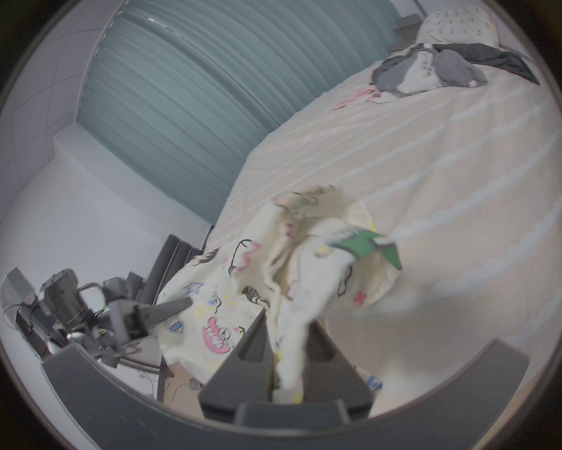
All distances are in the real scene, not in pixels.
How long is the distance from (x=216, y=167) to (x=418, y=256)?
1.86 m

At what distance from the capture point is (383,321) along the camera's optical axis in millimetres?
109

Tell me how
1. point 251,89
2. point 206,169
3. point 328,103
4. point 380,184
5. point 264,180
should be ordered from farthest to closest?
point 206,169
point 251,89
point 328,103
point 264,180
point 380,184

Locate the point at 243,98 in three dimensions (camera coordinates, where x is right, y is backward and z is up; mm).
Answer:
(-332, -1094, 1126)

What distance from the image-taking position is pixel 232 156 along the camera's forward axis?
4.991 feet

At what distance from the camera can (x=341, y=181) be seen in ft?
0.89

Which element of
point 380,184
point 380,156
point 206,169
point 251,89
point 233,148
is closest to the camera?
point 380,184

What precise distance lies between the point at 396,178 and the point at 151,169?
2.32 metres

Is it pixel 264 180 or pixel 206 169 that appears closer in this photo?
pixel 264 180

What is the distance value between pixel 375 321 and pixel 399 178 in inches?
7.76

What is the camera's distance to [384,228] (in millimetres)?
169

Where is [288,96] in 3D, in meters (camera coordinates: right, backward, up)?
(0.069, -1.073, 1.116)

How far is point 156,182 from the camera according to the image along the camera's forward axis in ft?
5.31

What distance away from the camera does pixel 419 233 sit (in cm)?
13.3

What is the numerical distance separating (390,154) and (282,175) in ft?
1.04

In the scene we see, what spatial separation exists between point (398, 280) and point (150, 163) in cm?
231.4

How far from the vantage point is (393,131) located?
237mm

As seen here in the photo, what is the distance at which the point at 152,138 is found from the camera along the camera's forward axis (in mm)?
1233

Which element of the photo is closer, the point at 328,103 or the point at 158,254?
the point at 328,103

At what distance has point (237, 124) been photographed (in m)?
1.27

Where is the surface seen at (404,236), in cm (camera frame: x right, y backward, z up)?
(14.3, -14.6, -1.3)

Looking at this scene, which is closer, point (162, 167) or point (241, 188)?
point (241, 188)

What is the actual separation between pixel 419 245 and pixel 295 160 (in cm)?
42.8
